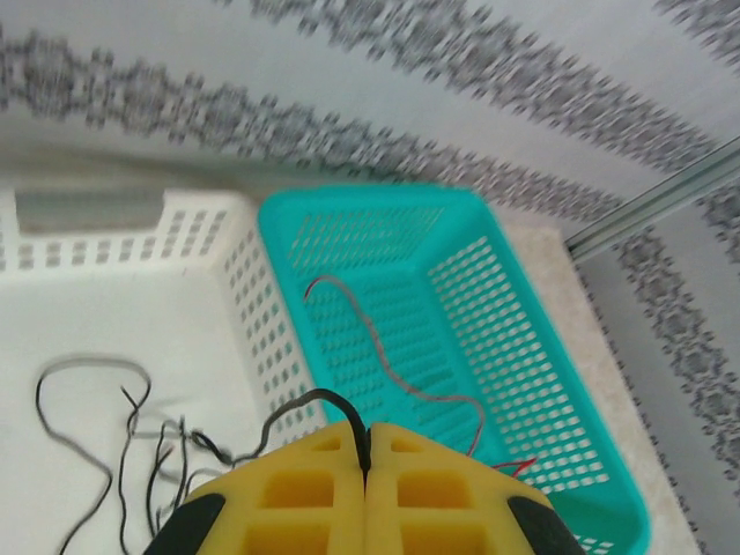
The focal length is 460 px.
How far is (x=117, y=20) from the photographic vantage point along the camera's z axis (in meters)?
0.284

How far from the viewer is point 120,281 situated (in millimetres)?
337

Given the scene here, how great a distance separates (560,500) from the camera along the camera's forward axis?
422 mm

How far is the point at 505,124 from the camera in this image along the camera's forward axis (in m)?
0.469

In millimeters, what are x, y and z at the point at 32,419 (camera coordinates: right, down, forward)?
(-201, 84, 274)

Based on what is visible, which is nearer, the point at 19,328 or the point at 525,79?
the point at 19,328

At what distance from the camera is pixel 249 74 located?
0.343m

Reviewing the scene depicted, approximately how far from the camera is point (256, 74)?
344 mm

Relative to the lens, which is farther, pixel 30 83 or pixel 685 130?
pixel 685 130

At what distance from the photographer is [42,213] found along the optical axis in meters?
0.262

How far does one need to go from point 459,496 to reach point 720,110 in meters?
0.662

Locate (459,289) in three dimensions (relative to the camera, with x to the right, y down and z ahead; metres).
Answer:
(0.103, 0.009, 0.483)

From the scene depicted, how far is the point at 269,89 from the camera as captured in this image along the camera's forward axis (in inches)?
14.17

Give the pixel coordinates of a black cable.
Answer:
(303,399)

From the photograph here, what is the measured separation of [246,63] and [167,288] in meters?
0.181

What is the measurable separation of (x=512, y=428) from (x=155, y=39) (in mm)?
448

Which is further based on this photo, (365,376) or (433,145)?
(433,145)

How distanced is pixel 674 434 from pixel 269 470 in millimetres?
785
